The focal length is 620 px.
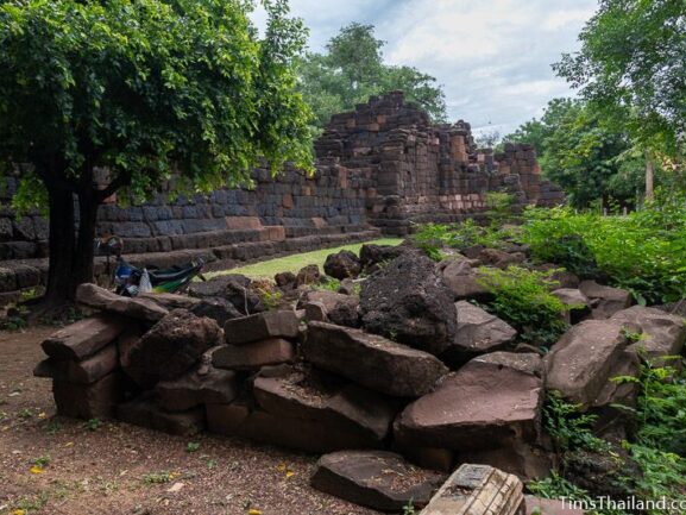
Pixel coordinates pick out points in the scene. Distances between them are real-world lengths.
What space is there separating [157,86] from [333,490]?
5.57 meters

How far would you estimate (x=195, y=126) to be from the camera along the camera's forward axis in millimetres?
7502

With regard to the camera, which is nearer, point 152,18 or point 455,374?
point 455,374

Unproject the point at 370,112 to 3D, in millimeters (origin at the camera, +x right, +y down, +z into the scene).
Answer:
(1118, -5944, 25335)

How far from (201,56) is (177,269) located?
301 cm

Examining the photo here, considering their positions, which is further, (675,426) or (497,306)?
(497,306)

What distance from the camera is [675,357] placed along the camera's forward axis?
4.59 meters

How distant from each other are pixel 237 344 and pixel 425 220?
17.9 meters

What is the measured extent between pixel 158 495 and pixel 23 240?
7137mm

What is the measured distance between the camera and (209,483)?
341cm

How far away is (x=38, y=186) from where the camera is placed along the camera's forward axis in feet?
28.0

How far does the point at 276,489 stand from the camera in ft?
10.9

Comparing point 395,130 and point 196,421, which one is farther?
point 395,130

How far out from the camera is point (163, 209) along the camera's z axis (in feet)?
38.6

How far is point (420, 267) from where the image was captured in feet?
13.9

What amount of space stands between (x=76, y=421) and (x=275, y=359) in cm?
157

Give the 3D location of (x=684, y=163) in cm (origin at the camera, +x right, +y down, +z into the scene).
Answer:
(930, -256, 1708)

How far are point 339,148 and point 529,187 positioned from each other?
31.0 feet

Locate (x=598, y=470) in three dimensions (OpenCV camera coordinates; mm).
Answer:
(1322, 1102, 3231)

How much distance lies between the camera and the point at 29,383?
538 centimetres

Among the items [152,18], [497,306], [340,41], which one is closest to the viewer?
[497,306]

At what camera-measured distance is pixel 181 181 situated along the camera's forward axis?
8670mm

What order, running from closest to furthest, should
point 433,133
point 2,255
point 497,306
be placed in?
point 497,306
point 2,255
point 433,133
